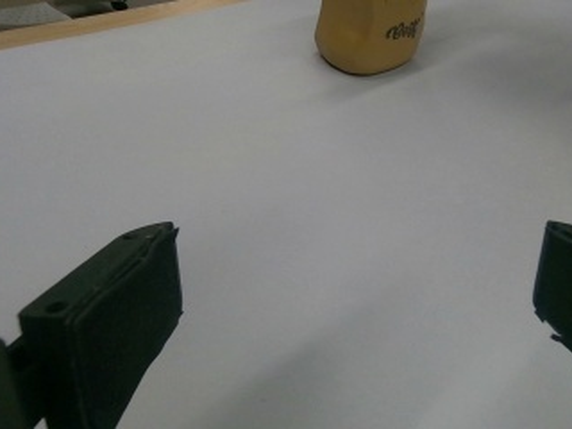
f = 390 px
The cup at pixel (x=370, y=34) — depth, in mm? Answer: 271mm
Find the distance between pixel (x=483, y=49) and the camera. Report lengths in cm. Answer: 34cm
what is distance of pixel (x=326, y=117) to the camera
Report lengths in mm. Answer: 257mm
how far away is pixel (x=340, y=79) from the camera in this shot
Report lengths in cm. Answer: 29cm
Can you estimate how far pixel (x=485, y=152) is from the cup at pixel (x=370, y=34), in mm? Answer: 116mm
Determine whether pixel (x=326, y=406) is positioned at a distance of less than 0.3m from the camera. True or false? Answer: True
